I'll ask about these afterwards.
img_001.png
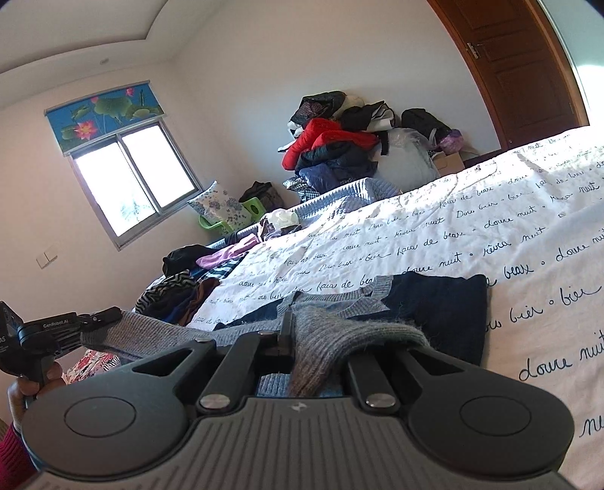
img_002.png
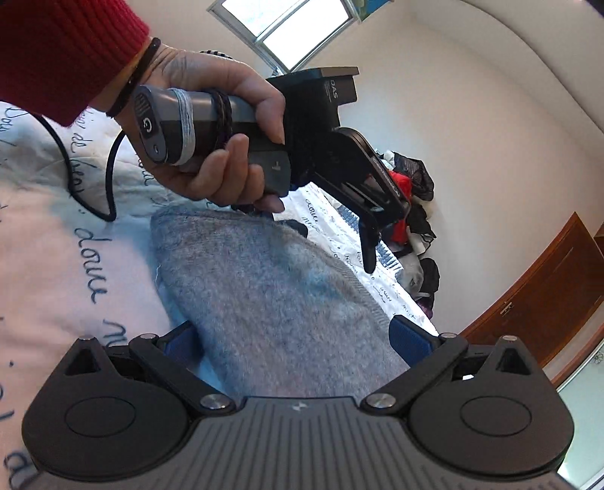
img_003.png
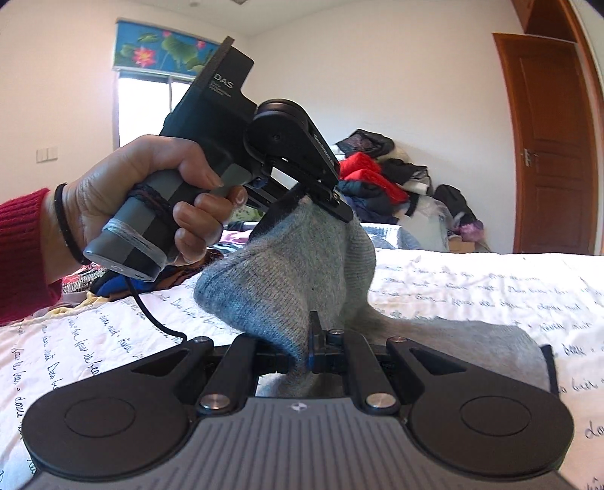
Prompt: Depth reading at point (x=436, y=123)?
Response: 2.04 metres

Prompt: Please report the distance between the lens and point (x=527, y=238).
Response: 1.79 metres

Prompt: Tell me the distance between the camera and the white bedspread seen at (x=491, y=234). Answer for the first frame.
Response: 0.34 metres

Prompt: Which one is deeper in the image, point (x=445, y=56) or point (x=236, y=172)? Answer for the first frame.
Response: Point (x=236, y=172)

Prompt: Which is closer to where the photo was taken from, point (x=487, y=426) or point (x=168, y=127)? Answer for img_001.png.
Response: Point (x=487, y=426)

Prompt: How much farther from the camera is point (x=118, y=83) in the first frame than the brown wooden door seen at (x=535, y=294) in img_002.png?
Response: 0.29 metres

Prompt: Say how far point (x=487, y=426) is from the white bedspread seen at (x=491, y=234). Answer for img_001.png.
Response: 0.39 metres

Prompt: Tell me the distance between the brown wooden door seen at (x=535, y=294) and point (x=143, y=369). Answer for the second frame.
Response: 2.78 metres

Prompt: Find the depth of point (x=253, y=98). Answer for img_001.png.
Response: 2.56 metres

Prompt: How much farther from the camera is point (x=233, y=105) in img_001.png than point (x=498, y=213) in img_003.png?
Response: 0.76 metres

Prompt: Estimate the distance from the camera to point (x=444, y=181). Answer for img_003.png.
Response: 2.13 metres

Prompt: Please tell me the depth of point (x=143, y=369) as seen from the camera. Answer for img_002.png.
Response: 0.07 metres

